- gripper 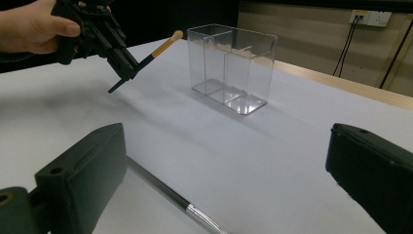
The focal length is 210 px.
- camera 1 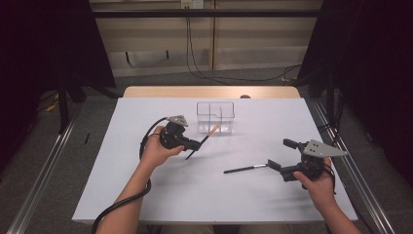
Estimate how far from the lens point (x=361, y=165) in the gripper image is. about 0.070 m
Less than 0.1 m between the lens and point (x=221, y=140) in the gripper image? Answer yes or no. no
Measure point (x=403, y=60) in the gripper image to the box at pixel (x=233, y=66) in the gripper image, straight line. about 1.320 m
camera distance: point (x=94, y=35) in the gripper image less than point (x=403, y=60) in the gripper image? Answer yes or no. yes
